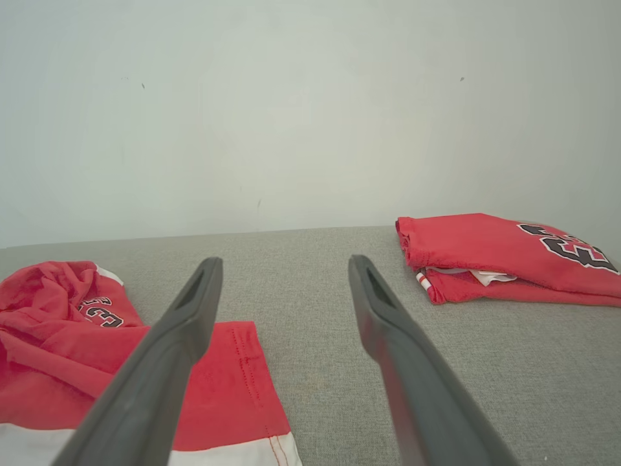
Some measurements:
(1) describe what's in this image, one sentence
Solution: Two gripper fingers point over a grey textured surface with a crumpled red garment on the left and a folded red one on the right, against a plain pale wall.
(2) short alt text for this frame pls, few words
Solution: Gripper facing two red garments
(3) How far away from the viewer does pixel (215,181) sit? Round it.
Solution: 65 cm
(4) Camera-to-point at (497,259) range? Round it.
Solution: 31 cm
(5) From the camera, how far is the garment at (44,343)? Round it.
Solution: 22 cm
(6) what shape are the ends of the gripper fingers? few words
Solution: Narrow with rounded tips
